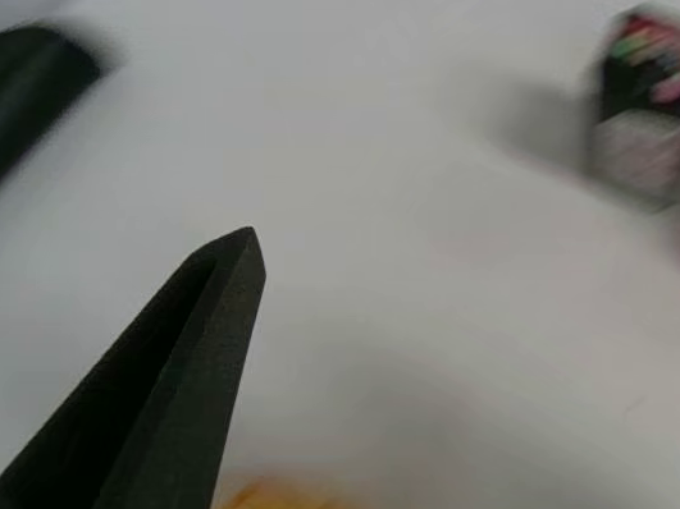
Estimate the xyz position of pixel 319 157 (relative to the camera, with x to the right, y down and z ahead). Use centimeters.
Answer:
(-0.8, -4.7, 41.9)

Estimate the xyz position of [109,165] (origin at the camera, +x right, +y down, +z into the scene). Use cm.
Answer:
(-11.1, -4.4, 45.2)

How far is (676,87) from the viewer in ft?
0.932

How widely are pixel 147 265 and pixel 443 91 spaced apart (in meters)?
0.165

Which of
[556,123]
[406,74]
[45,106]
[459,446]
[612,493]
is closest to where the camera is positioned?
[612,493]

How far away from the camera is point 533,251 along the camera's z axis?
363mm

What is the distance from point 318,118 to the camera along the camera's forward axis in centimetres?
43.0

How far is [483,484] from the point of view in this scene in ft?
1.065

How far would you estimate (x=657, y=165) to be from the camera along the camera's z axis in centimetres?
31.8

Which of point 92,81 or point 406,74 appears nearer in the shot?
point 406,74

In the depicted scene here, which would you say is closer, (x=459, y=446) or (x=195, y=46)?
(x=459, y=446)

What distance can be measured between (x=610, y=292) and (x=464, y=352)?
69 mm

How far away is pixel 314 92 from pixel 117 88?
4.28 inches

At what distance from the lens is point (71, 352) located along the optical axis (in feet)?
1.341

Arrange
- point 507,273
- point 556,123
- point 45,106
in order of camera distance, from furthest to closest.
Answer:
point 45,106 > point 556,123 > point 507,273

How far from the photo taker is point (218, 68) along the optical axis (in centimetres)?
46.3

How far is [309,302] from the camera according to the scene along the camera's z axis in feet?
1.262

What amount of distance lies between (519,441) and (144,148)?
24.5cm

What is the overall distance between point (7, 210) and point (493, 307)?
253 millimetres

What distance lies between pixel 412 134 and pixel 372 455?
15.8 centimetres

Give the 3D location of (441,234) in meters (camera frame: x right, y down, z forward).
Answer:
(0.048, -0.009, 0.381)

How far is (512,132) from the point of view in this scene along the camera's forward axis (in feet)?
1.295

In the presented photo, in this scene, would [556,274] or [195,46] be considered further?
[195,46]
